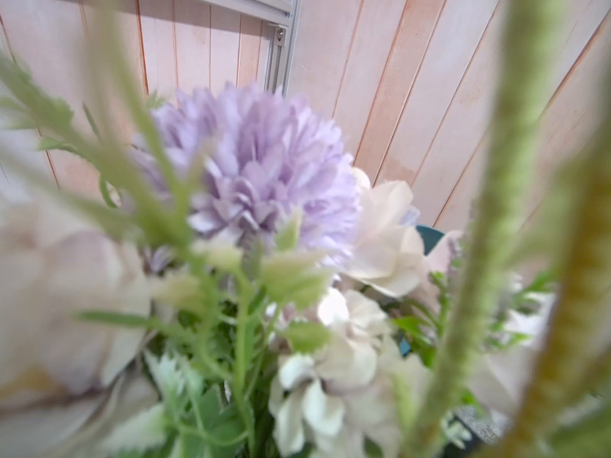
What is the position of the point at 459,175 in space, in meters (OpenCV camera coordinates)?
(0.273, -0.088, 0.502)

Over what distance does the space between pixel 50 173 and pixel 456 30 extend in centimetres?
60.1

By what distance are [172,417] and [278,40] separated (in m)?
0.604

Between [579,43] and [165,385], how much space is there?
0.575 metres

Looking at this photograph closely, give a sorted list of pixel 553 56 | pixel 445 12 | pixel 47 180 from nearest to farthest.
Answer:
pixel 47 180, pixel 553 56, pixel 445 12

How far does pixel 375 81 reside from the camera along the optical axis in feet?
1.660

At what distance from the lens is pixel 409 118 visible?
0.504 m

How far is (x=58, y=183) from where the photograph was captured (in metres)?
0.299

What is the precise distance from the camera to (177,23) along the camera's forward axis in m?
0.362

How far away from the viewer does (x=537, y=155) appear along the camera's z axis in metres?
0.448

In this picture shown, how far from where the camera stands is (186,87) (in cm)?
41.0

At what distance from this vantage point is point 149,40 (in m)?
0.337

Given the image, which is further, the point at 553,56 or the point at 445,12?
the point at 445,12

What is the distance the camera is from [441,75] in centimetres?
46.2

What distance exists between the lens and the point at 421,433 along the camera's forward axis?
0.220ft

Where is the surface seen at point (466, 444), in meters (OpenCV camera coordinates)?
(0.038, 0.048, 0.065)

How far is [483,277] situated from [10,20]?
0.408 meters

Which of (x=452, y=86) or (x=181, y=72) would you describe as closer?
(x=181, y=72)

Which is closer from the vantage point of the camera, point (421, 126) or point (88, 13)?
point (88, 13)

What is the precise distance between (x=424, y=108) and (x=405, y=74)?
0.211 feet

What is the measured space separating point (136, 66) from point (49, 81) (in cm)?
10.4

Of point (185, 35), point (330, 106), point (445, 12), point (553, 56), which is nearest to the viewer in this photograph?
point (185, 35)

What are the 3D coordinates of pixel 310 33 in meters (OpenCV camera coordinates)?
(0.007, -0.354, 0.521)
